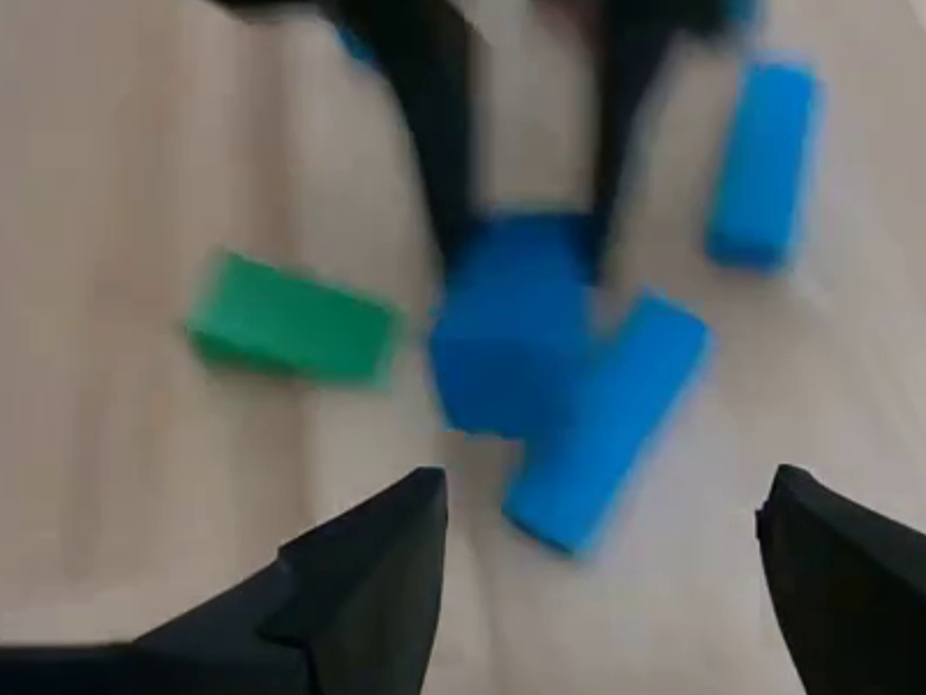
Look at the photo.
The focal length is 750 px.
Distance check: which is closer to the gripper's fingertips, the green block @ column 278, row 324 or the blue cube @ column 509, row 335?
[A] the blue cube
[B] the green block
A

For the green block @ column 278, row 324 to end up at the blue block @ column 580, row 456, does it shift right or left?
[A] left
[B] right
B

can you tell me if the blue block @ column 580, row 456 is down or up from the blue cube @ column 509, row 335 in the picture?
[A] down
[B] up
A

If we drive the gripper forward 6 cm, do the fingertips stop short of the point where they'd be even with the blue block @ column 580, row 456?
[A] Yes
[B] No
A

